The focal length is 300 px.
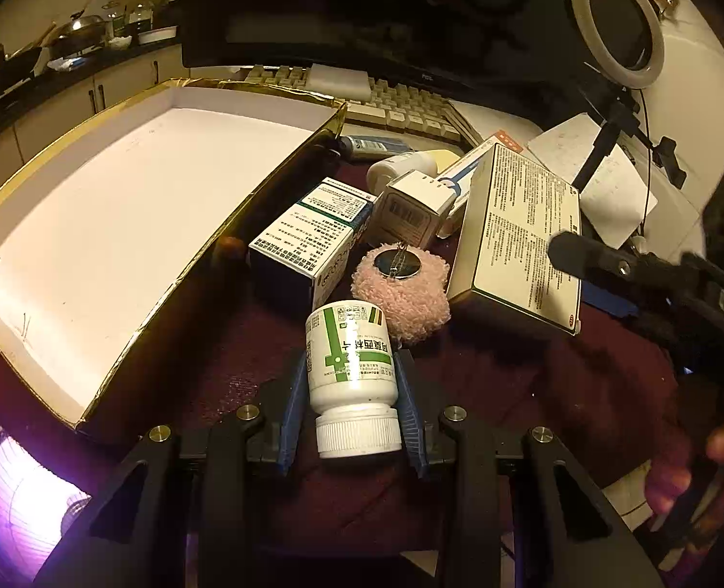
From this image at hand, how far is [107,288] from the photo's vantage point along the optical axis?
0.124 metres

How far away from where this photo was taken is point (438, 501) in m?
0.105

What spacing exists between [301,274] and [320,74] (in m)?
0.310

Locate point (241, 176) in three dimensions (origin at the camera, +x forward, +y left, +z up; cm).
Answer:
(20.3, 9.3, 9.0)

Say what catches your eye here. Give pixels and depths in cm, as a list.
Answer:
- keyboard (401, 103): 31.7 cm
- small white box (411, 204): 14.5 cm
- blue-and-white box (305, 243): 13.4 cm
- maroon cloth (522, 383): 15.0 cm
- white floor (112, 214): 15.4 cm
- tube (372, 146): 25.3 cm

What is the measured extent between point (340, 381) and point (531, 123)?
0.471 meters

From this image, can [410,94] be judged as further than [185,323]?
Yes

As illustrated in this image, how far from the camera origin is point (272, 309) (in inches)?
5.85

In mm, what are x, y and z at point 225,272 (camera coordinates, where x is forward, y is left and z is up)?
(146, 73, 11)

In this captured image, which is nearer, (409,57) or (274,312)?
(274,312)

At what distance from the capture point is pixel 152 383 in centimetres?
10.4

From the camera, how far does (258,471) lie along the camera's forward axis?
0.201ft

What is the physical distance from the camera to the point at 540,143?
0.305m

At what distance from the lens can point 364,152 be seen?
248 millimetres

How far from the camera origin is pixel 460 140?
1.027ft

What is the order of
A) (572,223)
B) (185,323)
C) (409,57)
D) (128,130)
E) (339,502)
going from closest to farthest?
1. (339,502)
2. (185,323)
3. (572,223)
4. (128,130)
5. (409,57)

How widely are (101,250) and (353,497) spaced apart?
203mm

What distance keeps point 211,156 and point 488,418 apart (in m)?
0.279
